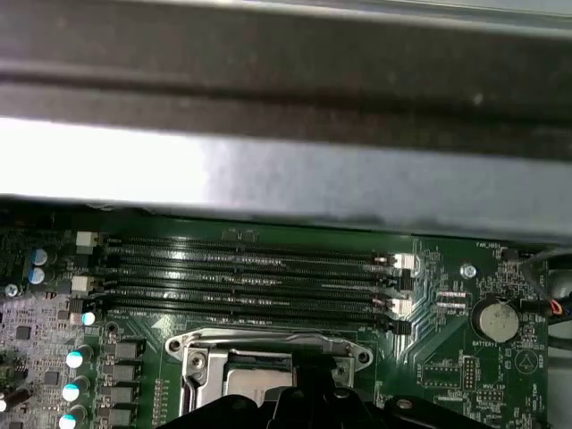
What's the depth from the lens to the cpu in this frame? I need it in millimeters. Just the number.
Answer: 167
